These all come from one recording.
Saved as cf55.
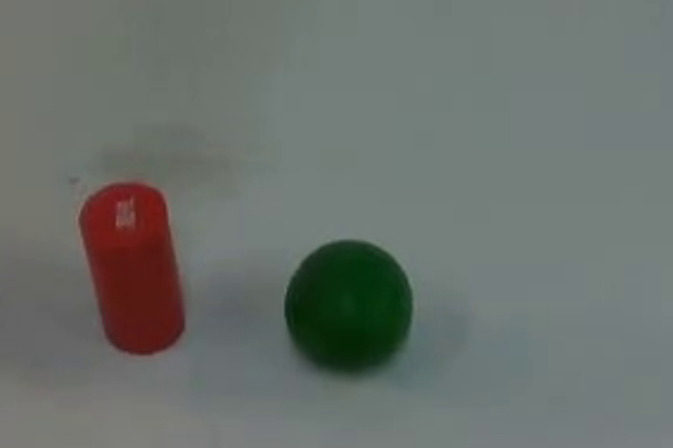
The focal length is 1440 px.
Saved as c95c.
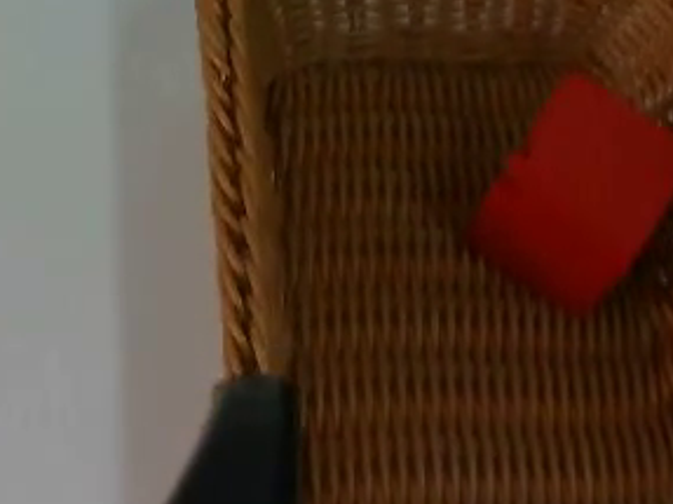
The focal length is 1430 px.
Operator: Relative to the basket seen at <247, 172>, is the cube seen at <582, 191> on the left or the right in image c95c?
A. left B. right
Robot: B
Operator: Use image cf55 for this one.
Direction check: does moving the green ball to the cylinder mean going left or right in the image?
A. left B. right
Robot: A
